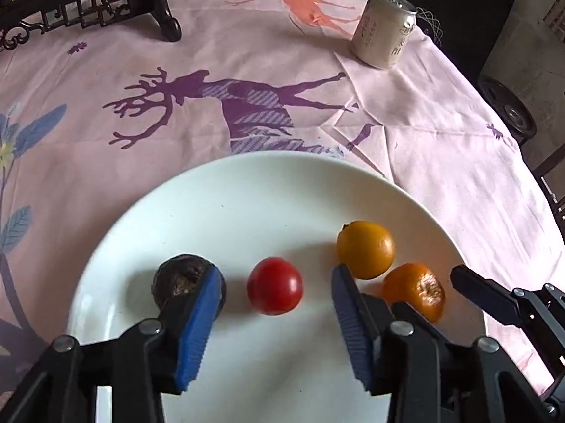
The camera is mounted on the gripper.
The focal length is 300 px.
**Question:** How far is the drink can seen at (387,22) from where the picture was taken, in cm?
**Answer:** approximately 29 cm

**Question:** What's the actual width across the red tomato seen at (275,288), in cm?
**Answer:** approximately 3 cm

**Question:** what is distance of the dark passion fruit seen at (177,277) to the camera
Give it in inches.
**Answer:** approximately 6 in

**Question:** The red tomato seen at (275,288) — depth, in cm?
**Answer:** approximately 15 cm

